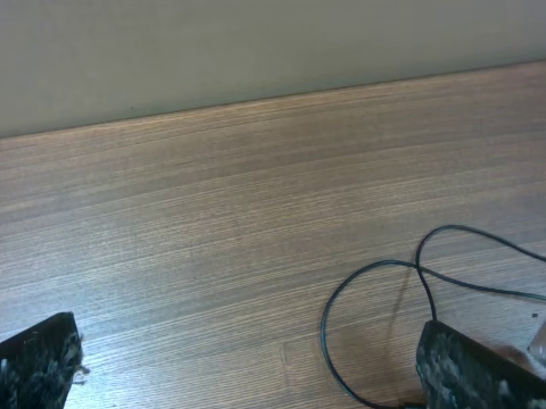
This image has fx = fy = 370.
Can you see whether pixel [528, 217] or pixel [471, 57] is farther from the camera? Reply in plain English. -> Pixel [471, 57] is further away.
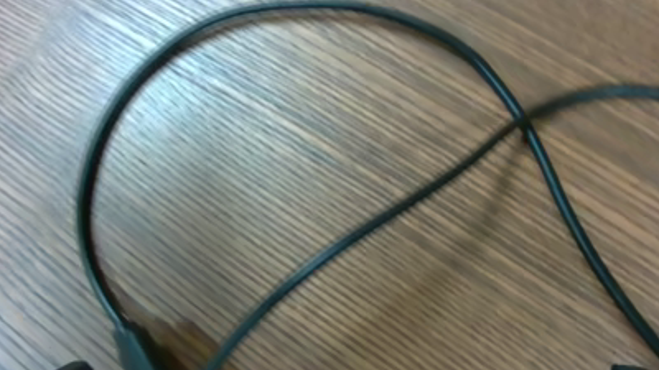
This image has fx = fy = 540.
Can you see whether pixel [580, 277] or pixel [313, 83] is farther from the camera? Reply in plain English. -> Pixel [313, 83] is further away.
